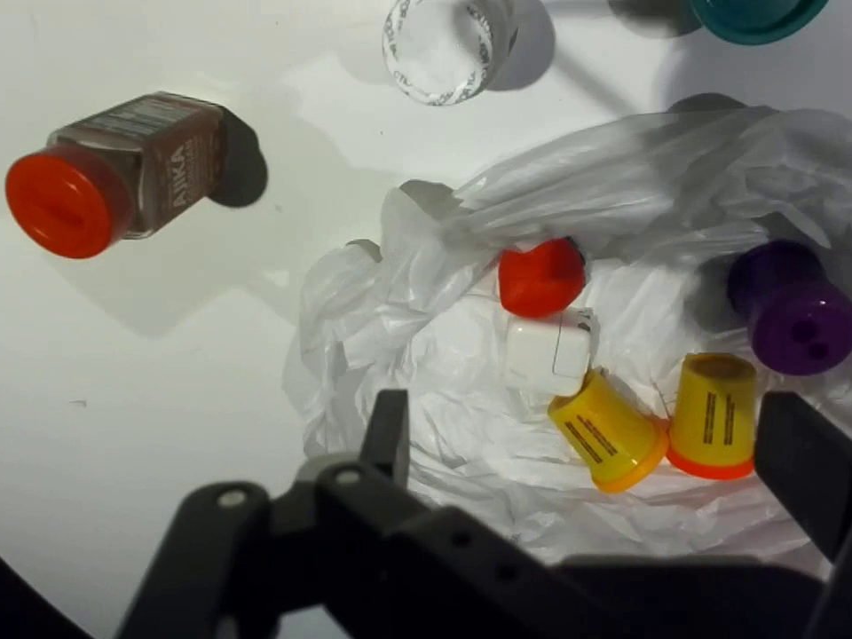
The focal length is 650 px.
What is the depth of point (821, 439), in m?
0.132
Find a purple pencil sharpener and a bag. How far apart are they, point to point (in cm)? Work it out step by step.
Purple pencil sharpener: at (800, 313), depth ≈ 28.7 cm
Bag: at (670, 189), depth ≈ 27.7 cm
Offset across the image ≈ 8.1 cm
Depth offset = 28.7 − 27.7 = 1.0 cm
Total distance = √(offset across the image² + depth offset²) = √(8.1² + 1.0²) = 8.2 cm
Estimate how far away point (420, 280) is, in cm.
29.9
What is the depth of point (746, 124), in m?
0.262
